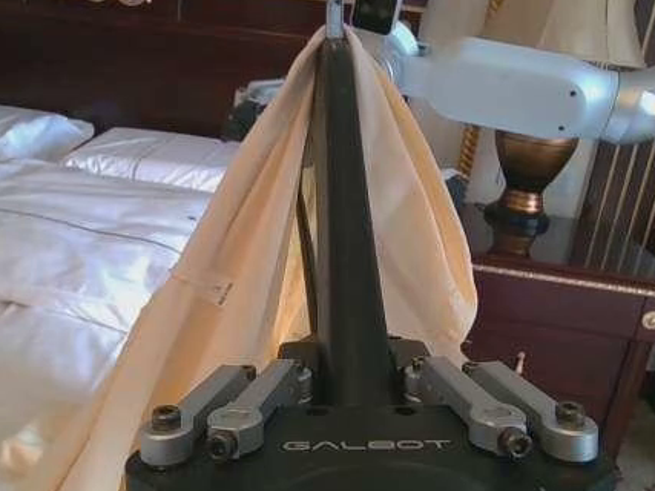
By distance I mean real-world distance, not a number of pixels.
point (16, 134) → point (419, 28) length ... 116 centimeters.
3D dist point (620, 17) to point (172, 247) ... 114 centimeters.
point (172, 247) distance to camera ... 100 centimeters.
point (419, 28) depth estimate ... 173 centimeters.
farther object (point (178, 103) | point (16, 134)) ... Point (178, 103).
farther item, point (620, 17) vs point (556, 209) ... Point (556, 209).
straight-line distance point (556, 247) to point (178, 103) ... 117 centimeters.
